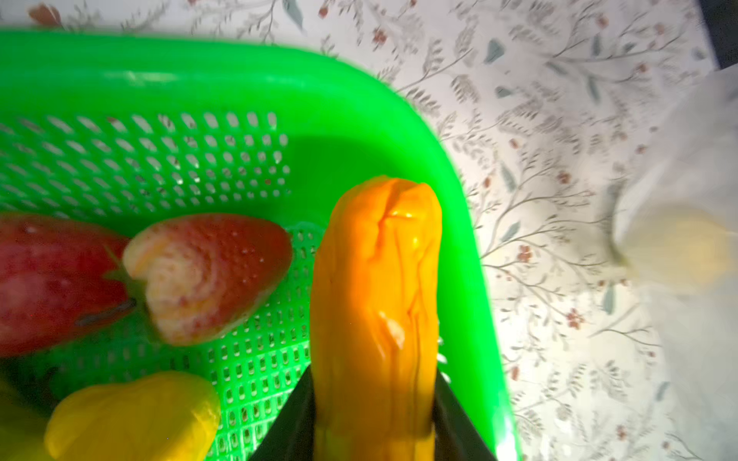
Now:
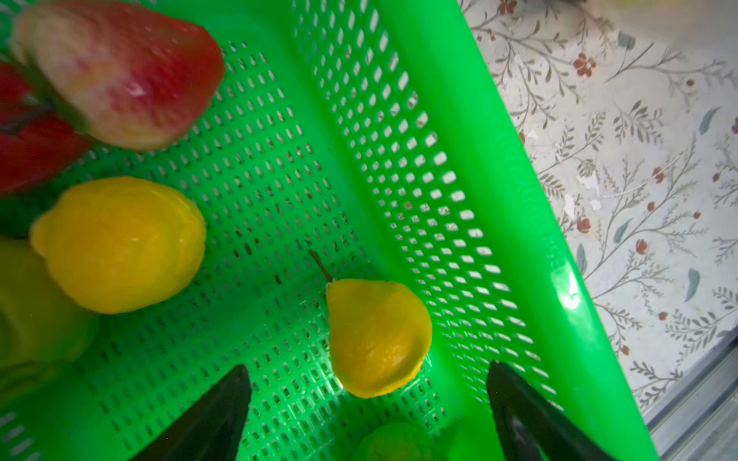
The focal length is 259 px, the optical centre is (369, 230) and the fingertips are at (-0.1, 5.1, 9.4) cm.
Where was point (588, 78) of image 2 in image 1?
[576, 330]
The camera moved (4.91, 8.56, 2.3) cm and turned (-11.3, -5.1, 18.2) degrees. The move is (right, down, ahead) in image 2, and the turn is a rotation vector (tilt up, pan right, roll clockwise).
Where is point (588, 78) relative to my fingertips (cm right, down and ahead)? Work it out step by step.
Match in image 1: (576, 330)
Lens distortion: small, but non-square pixels can throw off triangulation
Depth ≈ 20.2 cm
Right of the camera ≈ 17.1 cm
Down from the camera ≈ -11.1 cm
From the fingertips = (right, down, depth) − fingertips = (17.1, -11.1, 20.2) − (-0.1, 5.1, 9.4) = (17.2, -16.2, 10.8) cm
Would the fingertips close on that exact spot? no
